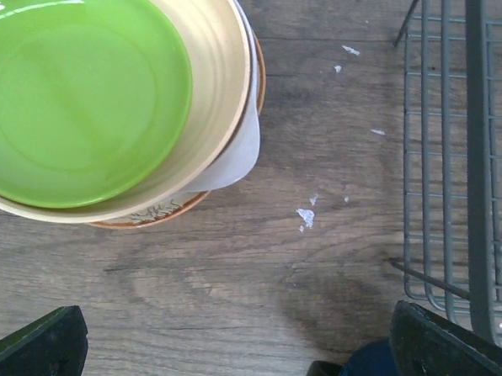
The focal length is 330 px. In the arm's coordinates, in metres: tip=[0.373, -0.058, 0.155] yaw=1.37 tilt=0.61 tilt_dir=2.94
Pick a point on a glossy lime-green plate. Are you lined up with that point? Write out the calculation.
Glossy lime-green plate: pixel (77, 84)
Going straight down, the gripper lands at: (238, 287)
Offset right in the picture ≈ -0.104 m
Offset up in the picture ≈ 0.135 m
Picture right, in the arm's axes = (cos(yaw), sin(yaw)) = (cos(1.37), sin(1.37)) = (0.199, 0.980)
Picture up, in the arm's axes = (-sin(yaw), cos(yaw)) = (-0.980, 0.199)
Move = offset right · picture right + offset up · picture up = -0.104 · (0.199, 0.980) + 0.135 · (-0.980, 0.199) = (-0.153, -0.075) m
Target = tip + move = (0.373, -0.058) + (-0.153, -0.075) = (0.220, -0.133) m
Distance to move = √((-0.153)² + (-0.075)²) = 0.170 m
Lined up (within 0.02 m)? 0.170 ≥ 0.02, so no
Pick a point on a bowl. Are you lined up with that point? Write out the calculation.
Bowl: pixel (209, 25)
Going straight down, the gripper lands at: (238, 287)
Offset right in the picture ≈ -0.016 m
Offset up in the picture ≈ 0.169 m
Picture right, in the arm's axes = (cos(yaw), sin(yaw)) = (cos(1.37), sin(1.37)) = (0.199, 0.980)
Picture up, in the arm's axes = (-sin(yaw), cos(yaw)) = (-0.980, 0.199)
Move = offset right · picture right + offset up · picture up = -0.016 · (0.199, 0.980) + 0.169 · (-0.980, 0.199) = (-0.169, 0.018) m
Target = tip + move = (0.373, -0.058) + (-0.169, 0.018) = (0.204, -0.040) m
Distance to move = √((-0.169)² + 0.018²) = 0.170 m
Lined up (within 0.02 m)? 0.170 ≥ 0.02, so no
